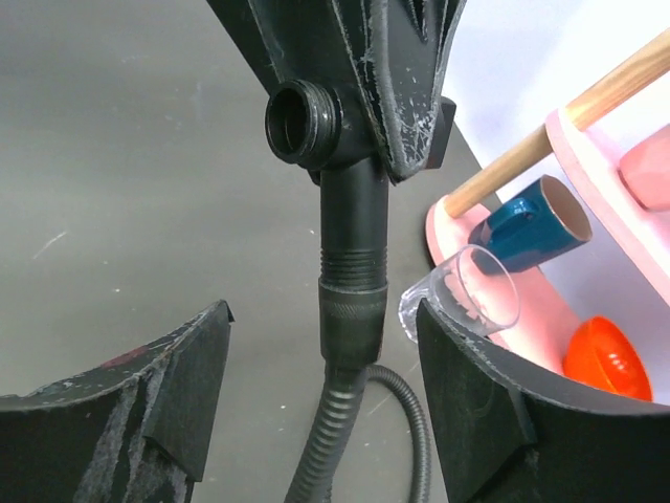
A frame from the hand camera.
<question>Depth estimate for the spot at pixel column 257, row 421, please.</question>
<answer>About 28.5cm.</answer>
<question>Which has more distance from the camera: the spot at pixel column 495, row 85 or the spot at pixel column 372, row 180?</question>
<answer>It would be the spot at pixel column 495, row 85.</answer>
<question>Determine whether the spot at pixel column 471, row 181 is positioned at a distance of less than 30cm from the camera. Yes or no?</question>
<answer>No</answer>
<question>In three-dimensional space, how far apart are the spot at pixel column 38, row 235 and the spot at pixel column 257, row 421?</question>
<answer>Best guess: 19.0cm.</answer>
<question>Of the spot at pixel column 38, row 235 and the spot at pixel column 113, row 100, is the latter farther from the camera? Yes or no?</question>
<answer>Yes</answer>
